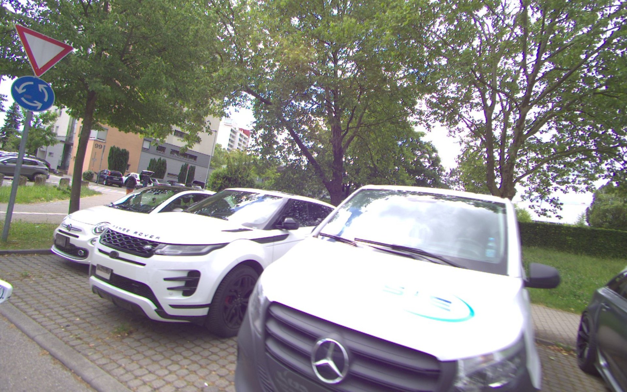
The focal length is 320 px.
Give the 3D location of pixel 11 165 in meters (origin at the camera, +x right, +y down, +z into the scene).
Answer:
(-20.83, -2.57, 22.16)

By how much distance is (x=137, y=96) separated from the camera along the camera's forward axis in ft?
29.3

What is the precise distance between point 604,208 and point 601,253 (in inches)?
522

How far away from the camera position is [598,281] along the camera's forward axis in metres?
9.10

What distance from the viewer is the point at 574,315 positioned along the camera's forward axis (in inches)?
264

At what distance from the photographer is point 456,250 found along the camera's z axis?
2592 millimetres

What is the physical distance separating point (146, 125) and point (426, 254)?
8510 mm

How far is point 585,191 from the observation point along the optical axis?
19.7 metres

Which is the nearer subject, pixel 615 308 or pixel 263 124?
pixel 615 308

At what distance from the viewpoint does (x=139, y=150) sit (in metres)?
42.7

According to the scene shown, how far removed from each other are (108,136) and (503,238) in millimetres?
46704

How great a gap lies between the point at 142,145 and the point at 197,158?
320 inches

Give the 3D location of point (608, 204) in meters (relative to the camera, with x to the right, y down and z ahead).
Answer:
(23.33, 0.01, 25.60)

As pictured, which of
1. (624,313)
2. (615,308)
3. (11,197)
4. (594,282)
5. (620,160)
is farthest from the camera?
(620,160)

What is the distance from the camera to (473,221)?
3.45 meters

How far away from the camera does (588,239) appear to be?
16.4 meters

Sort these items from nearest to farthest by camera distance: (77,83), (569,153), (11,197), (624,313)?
(624,313), (77,83), (11,197), (569,153)

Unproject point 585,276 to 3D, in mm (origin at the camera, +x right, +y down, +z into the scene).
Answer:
(7922, 2027, 9454)

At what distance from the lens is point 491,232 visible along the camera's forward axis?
357 cm

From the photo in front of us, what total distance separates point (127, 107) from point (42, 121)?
29.1 m

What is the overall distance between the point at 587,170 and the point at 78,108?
25.1 metres

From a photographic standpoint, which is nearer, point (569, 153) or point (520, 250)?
point (520, 250)
